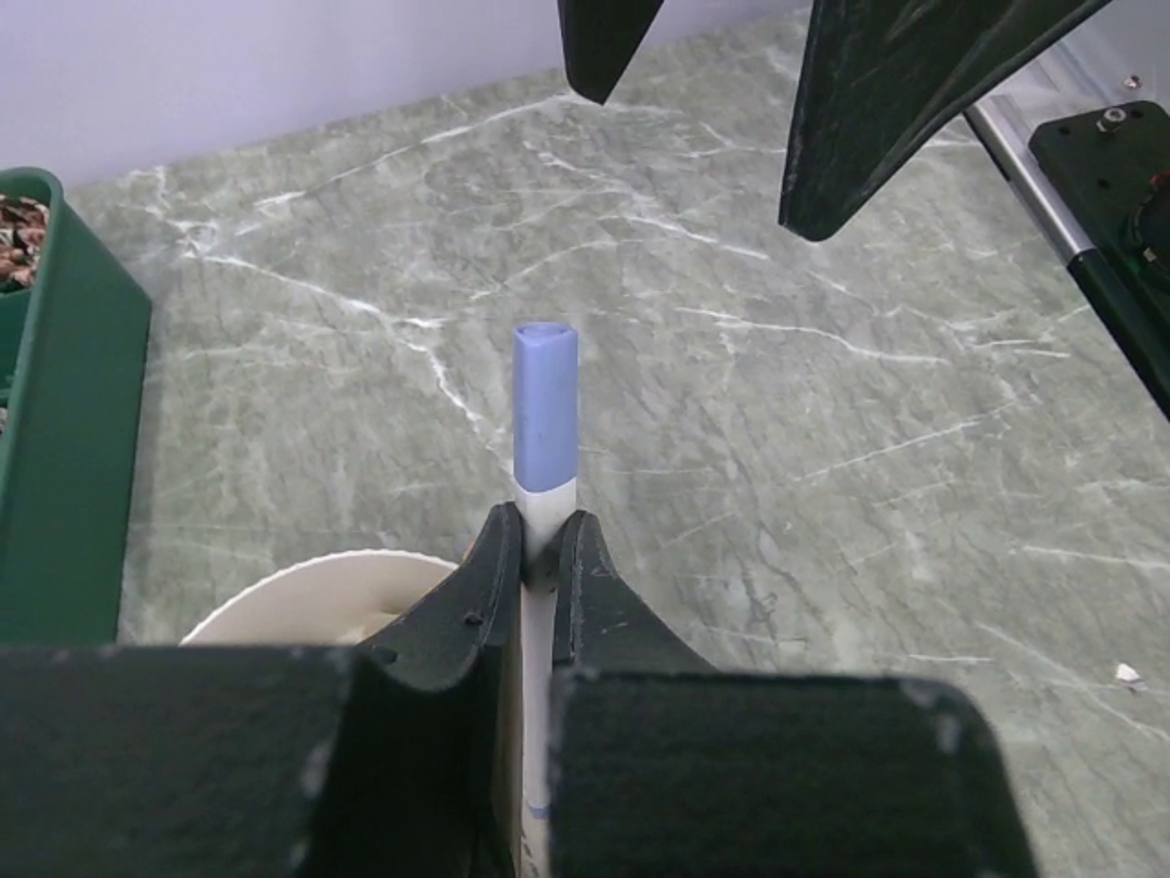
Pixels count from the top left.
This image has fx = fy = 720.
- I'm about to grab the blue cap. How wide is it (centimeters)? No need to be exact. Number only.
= 1
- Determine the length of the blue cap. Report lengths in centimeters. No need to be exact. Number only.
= 3
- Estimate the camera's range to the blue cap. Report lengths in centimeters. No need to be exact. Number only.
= 13
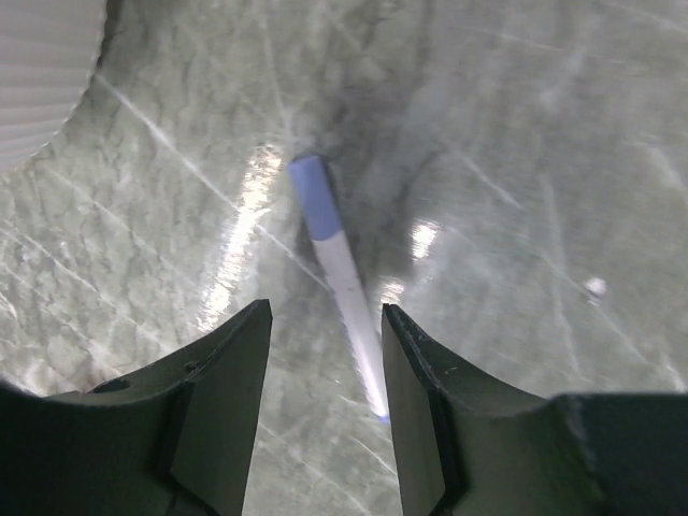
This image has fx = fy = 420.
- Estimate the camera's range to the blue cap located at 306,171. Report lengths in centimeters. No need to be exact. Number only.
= 15
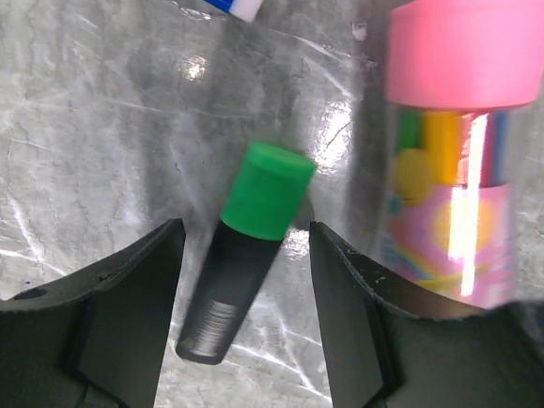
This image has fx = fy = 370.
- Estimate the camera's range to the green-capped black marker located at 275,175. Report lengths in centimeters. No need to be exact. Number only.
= 13
